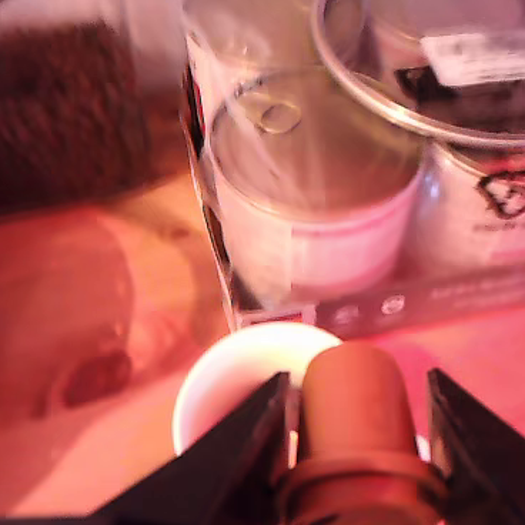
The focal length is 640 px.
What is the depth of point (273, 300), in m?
0.326
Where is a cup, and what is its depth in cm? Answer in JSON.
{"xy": [224, 378], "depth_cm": 28.5}
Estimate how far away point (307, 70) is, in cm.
32.3
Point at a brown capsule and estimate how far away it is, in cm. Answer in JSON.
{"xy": [355, 464], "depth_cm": 9.5}
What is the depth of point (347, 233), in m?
0.282
